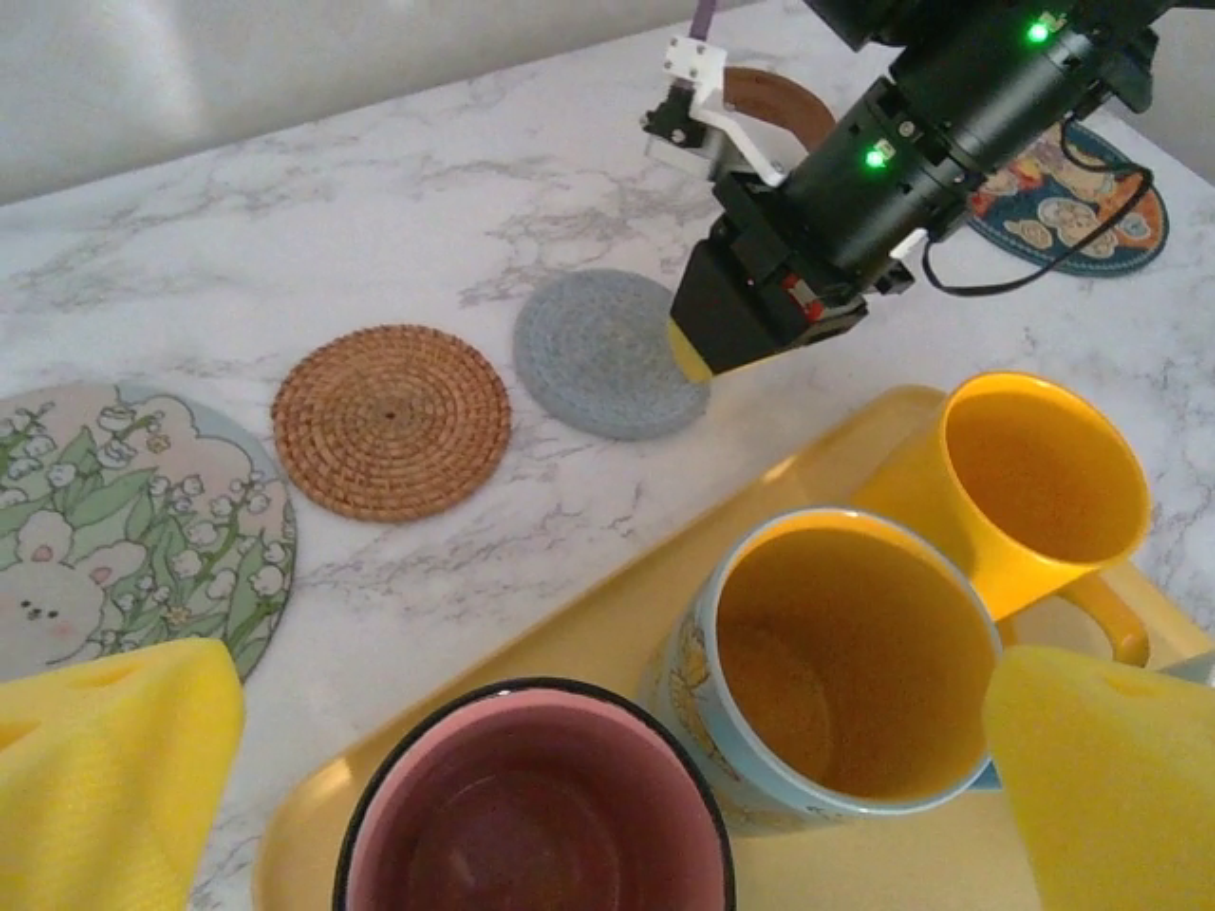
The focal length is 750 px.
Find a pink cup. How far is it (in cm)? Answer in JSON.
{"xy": [538, 796], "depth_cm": 26.4}
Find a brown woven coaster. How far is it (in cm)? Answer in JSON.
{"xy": [393, 412], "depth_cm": 34.7}
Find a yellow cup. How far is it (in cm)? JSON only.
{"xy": [1028, 488], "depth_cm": 30.6}
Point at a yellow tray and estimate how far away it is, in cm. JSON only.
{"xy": [946, 858], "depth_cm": 28.3}
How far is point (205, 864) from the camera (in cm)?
25.1
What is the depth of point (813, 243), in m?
0.285
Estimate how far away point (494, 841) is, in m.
0.257
